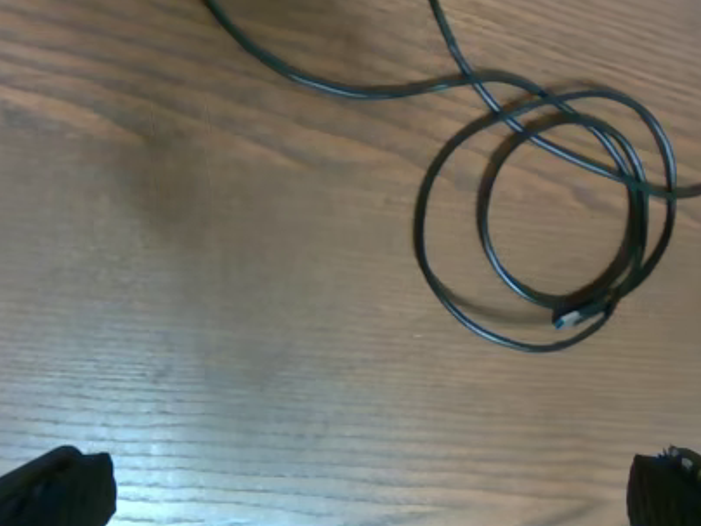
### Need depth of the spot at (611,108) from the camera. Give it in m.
0.345 metres.

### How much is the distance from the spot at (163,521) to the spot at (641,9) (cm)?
~40.4 centimetres

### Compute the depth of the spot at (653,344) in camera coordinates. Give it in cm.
35.3 centimetres, roughly.

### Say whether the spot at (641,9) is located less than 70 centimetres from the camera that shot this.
Yes.

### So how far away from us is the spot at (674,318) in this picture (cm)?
Its depth is about 35.7 centimetres.

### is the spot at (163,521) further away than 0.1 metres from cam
Yes.

